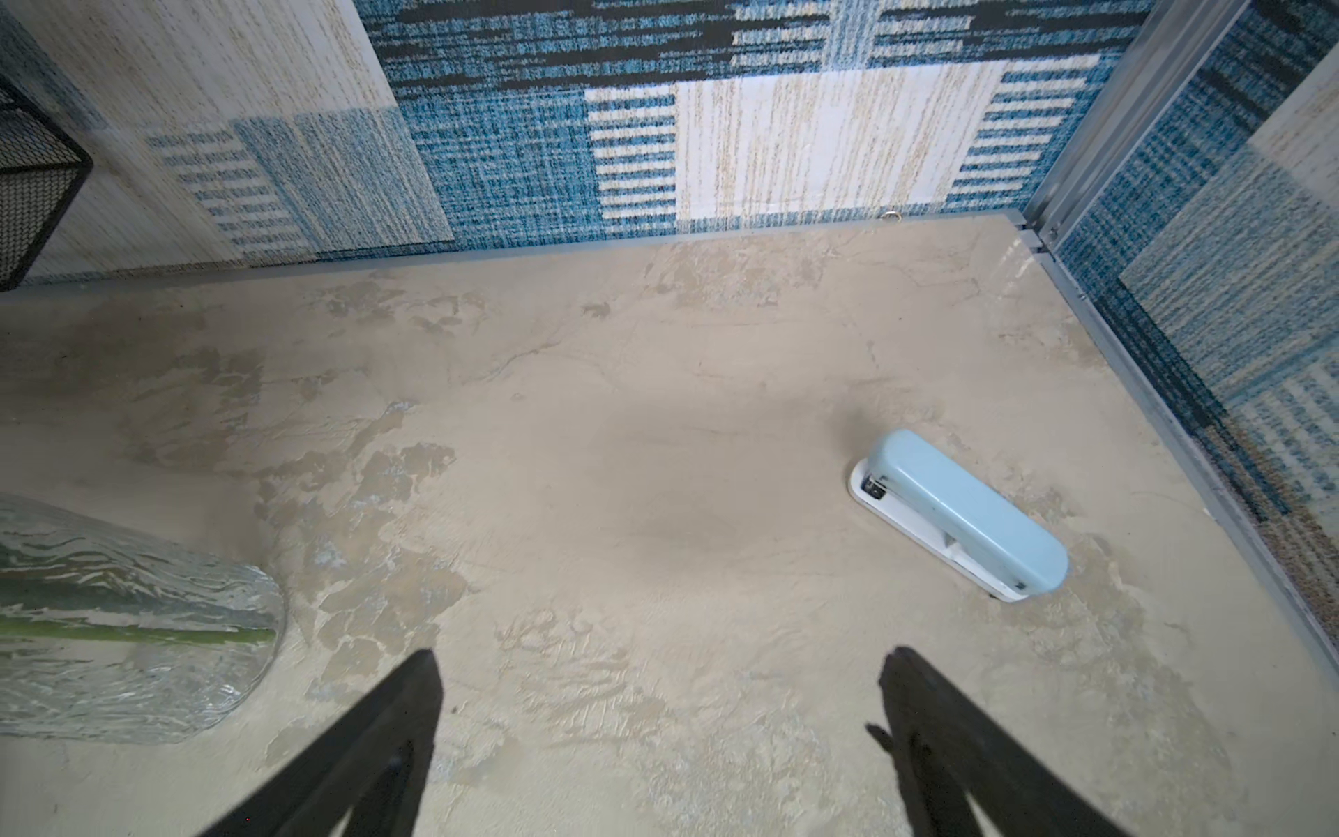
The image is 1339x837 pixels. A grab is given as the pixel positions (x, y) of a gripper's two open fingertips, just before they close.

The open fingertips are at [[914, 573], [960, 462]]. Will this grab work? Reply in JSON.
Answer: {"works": true}

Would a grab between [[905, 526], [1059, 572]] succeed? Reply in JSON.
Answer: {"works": false, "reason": "finger_hits_object"}

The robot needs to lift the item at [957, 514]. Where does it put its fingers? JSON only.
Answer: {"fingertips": [[884, 546], [955, 455]]}

